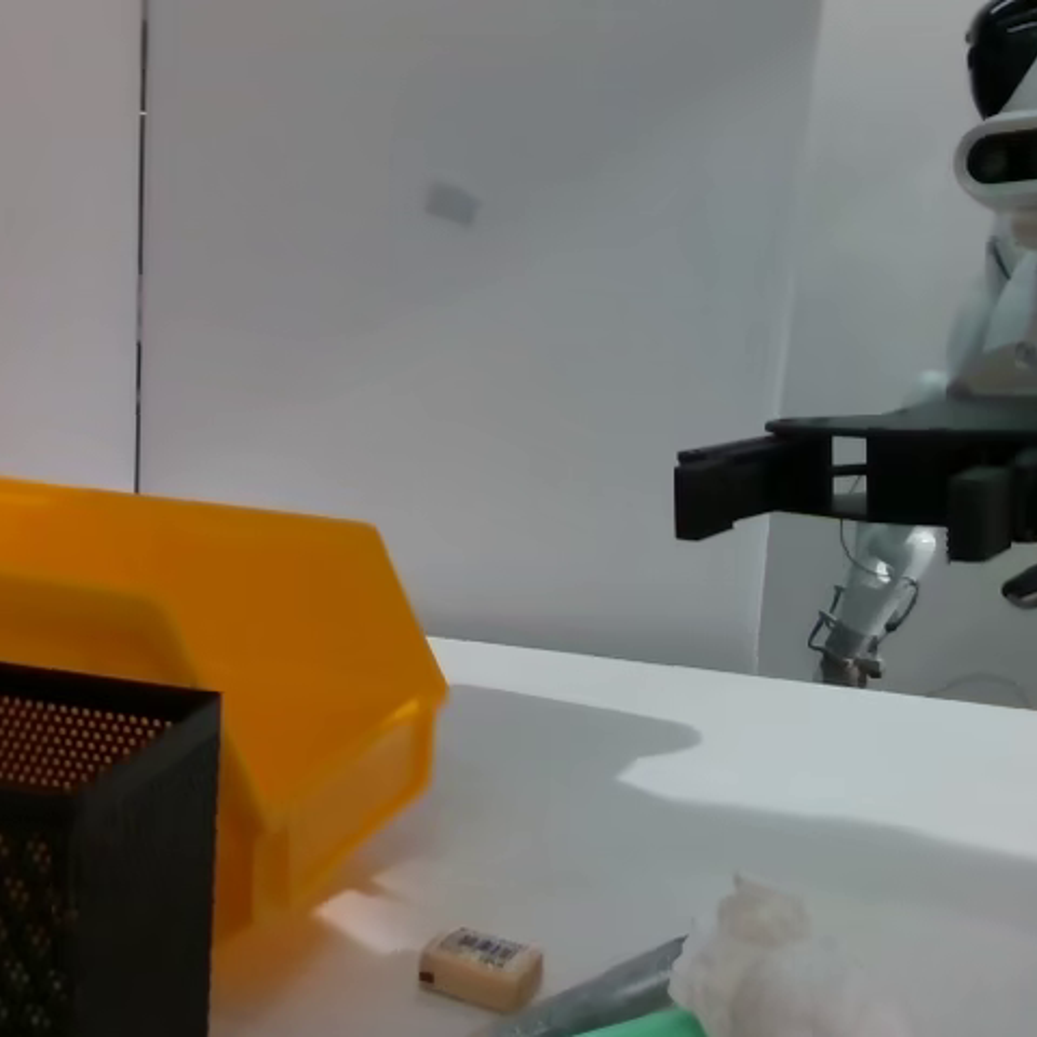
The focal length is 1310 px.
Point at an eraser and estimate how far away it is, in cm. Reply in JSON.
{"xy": [482, 964], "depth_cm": 39.4}
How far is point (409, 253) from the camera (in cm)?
80.0
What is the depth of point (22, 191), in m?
0.699
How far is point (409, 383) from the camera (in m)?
0.815
